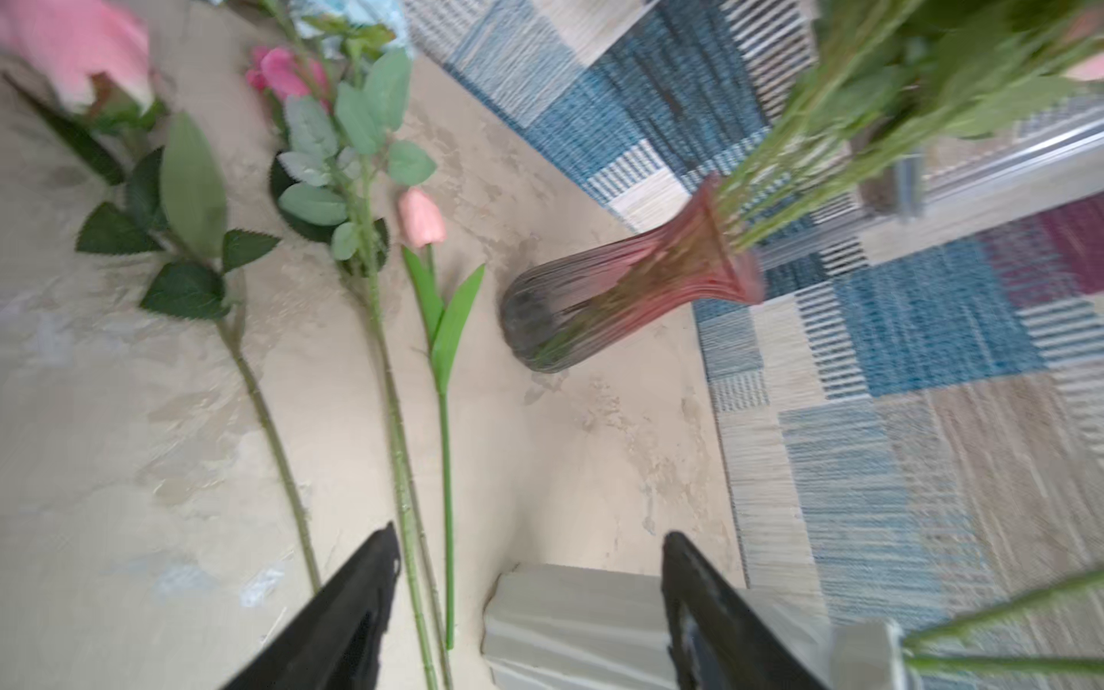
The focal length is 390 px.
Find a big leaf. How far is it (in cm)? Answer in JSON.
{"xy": [193, 192], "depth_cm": 20.9}
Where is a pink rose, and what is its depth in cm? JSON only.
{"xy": [273, 73], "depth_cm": 25.0}
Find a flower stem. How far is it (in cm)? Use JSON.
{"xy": [224, 329], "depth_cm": 22.2}
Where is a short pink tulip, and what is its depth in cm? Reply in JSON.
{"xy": [423, 223], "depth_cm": 31.3}
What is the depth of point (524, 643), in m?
0.256
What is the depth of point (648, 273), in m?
0.303
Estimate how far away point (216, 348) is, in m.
0.217
